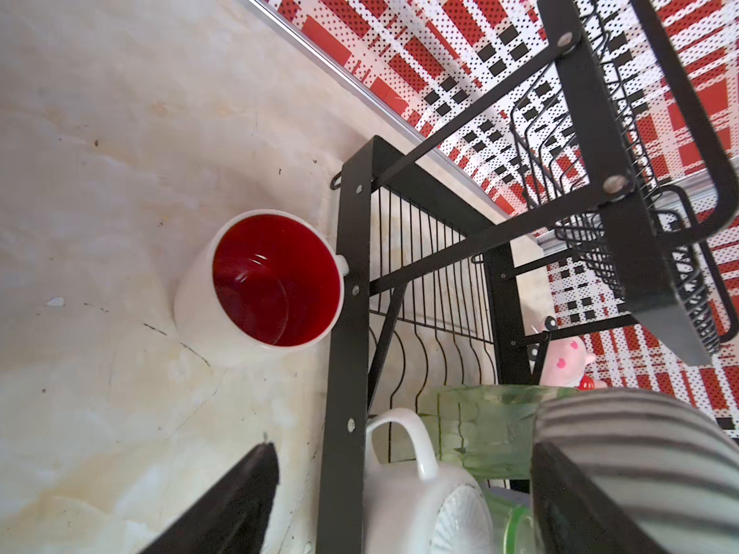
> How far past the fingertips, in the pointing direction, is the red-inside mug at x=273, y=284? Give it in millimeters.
168 mm
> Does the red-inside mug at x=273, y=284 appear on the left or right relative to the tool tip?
left
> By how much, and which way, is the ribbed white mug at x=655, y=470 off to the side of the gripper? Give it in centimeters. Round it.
9 cm right
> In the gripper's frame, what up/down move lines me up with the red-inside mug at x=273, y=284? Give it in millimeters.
32 mm down
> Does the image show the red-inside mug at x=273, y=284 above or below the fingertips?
above
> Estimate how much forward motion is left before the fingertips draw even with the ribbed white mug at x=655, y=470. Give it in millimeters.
8 mm
